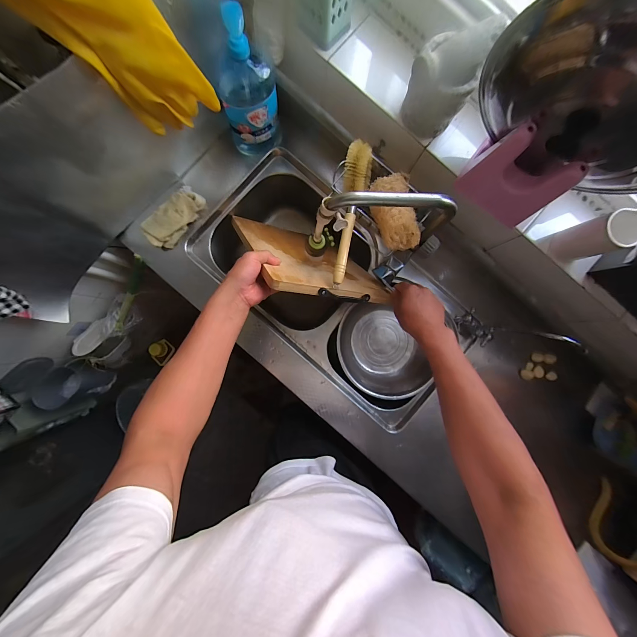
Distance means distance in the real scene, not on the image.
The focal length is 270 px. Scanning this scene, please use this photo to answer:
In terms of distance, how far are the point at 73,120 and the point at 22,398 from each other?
898 mm

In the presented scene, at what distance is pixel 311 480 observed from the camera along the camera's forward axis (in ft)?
1.490

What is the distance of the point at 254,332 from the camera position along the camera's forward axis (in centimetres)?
83.4

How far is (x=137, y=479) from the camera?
10.88 inches

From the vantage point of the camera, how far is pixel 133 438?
33.9 centimetres

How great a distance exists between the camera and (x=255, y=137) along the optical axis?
62.5 cm

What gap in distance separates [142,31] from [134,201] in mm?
367

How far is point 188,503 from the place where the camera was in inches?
58.35

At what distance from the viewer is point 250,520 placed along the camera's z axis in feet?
0.865

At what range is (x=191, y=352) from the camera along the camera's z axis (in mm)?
397

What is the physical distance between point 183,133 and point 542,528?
851 millimetres

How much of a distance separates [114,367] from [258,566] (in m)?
0.985

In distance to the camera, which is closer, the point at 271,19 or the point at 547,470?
the point at 271,19

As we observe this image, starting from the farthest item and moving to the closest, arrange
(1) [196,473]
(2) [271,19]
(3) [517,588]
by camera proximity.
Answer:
(1) [196,473] > (2) [271,19] > (3) [517,588]

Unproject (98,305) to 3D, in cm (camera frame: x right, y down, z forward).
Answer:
(-70.5, -4.0, 86.3)

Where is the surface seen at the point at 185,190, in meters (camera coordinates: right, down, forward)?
(-0.327, -0.314, 0.659)

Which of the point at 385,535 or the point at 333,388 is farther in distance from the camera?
the point at 333,388

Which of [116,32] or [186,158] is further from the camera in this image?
[186,158]

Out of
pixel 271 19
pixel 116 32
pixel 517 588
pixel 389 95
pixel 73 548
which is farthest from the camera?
pixel 389 95

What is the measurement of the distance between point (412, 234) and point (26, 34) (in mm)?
589

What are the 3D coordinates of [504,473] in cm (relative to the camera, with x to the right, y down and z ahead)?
(22.5, 18.7, 32.5)

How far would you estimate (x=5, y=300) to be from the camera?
18.39 inches

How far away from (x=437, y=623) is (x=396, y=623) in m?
0.044
